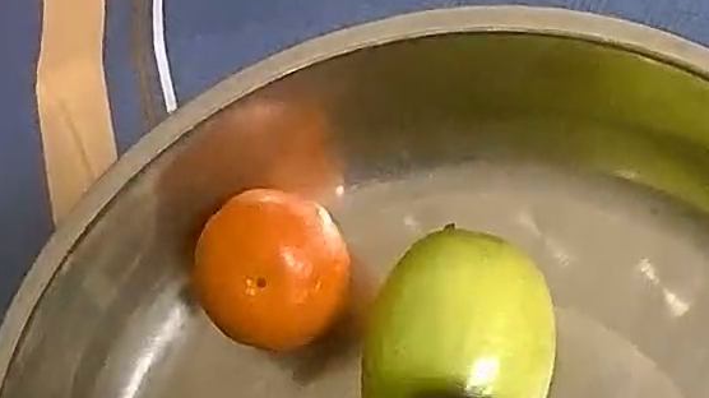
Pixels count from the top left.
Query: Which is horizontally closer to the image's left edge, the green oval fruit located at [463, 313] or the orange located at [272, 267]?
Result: The orange.
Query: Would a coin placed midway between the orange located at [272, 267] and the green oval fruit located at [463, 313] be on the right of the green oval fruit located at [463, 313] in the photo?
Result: No.
